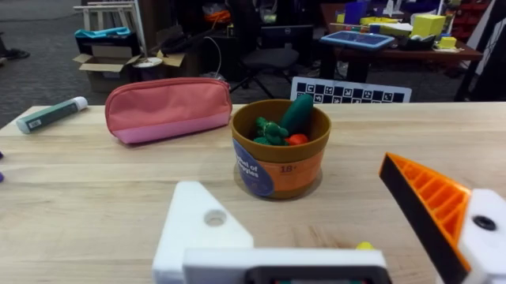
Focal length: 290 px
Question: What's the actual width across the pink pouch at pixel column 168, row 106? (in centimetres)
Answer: 10.9 cm

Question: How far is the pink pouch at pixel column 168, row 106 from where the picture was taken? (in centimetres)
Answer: 53.6 cm

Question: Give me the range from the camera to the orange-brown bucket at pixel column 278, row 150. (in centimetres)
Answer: 35.5 cm

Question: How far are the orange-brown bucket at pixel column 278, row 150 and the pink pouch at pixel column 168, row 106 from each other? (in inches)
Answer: 10.7 in

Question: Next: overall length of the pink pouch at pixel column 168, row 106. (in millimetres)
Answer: 233 mm

